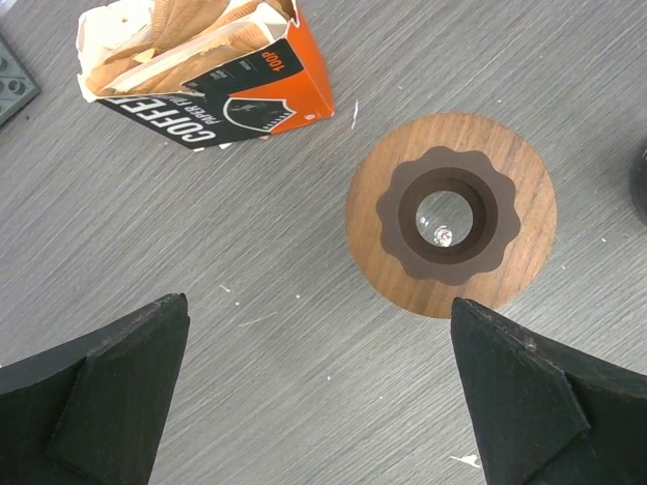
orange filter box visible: yes
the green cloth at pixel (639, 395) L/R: not in frame
